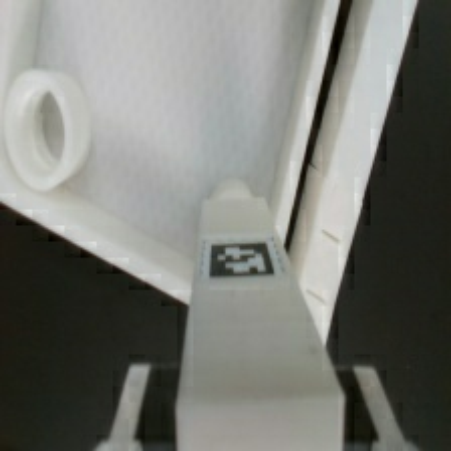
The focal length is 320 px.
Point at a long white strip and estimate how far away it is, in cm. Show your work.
Pixel: (377, 33)
Edges: (314, 156), (368, 170)
Apparent size = sqrt((368 - 314)^2 + (170 - 156)^2) = 56 px
Real size ≈ 3.0 cm
Distance from the camera = focal length * real size / apparent size = 320 * 3.0 / 56 = 17.1 cm
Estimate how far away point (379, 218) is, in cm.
20.1
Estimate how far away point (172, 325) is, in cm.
20.4
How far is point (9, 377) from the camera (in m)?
0.204
